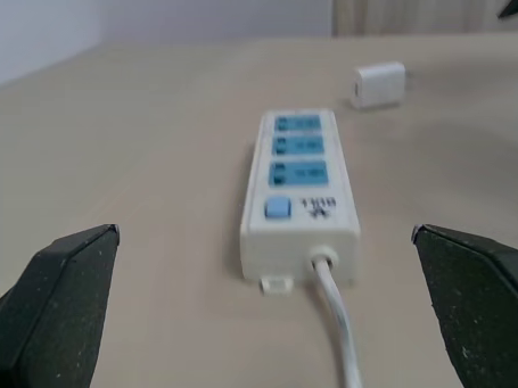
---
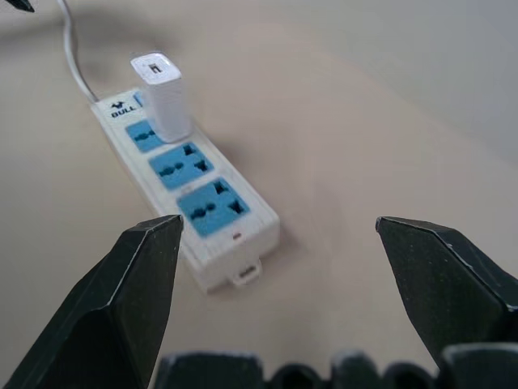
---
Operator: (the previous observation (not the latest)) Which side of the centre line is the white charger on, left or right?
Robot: right
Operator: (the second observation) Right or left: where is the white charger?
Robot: left
